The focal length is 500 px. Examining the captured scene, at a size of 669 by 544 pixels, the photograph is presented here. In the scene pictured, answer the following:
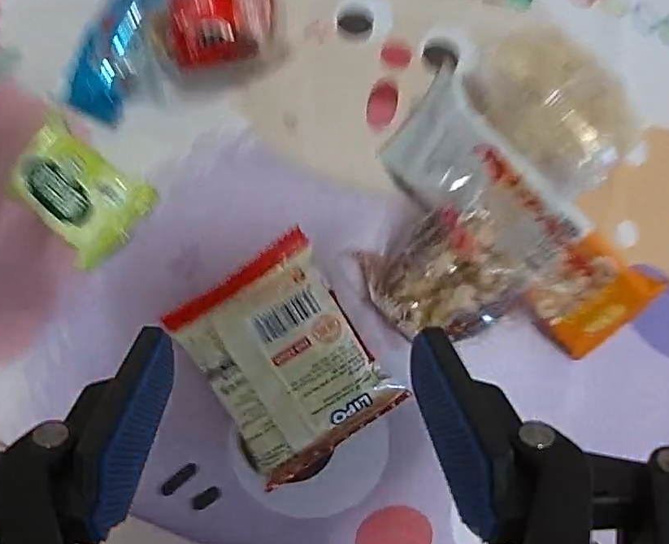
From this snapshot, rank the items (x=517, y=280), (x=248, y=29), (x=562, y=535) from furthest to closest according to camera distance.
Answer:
(x=248, y=29), (x=517, y=280), (x=562, y=535)

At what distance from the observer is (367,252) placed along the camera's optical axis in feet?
0.678

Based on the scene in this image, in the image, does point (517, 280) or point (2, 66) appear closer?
point (517, 280)

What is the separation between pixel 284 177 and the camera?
8.31 inches

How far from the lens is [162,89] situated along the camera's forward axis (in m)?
0.218

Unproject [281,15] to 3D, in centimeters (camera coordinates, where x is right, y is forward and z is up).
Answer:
(-2.5, 22.1, 12.6)

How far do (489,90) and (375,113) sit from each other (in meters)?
0.061

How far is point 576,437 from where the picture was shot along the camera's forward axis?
0.196 m

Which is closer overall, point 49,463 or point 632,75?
point 49,463

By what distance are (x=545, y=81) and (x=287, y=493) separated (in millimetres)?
190

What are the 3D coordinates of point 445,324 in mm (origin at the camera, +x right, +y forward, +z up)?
(41, 181, -20)

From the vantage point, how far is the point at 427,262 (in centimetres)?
17.6

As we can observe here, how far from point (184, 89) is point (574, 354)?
0.213m

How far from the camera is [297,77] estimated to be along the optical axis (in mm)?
216

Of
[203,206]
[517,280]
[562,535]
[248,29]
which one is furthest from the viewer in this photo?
[203,206]

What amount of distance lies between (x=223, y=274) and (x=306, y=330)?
0.045 metres

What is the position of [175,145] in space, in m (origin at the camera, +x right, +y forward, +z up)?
(-0.073, 0.214, 0.057)

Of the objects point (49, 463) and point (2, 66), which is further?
point (2, 66)

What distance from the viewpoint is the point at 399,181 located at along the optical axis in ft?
0.688

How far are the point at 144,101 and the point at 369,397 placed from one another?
6.69 inches

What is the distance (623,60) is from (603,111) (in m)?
0.096

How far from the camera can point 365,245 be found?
0.679ft

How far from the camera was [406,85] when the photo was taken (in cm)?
21.5
